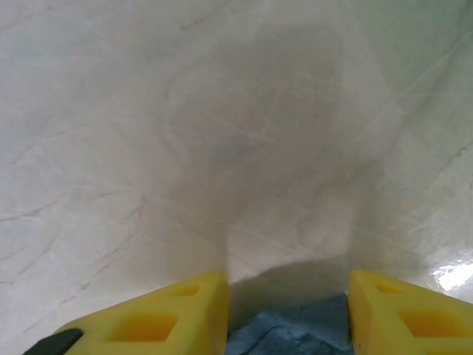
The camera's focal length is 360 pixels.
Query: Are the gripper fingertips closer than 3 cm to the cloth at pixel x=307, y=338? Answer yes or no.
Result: Yes
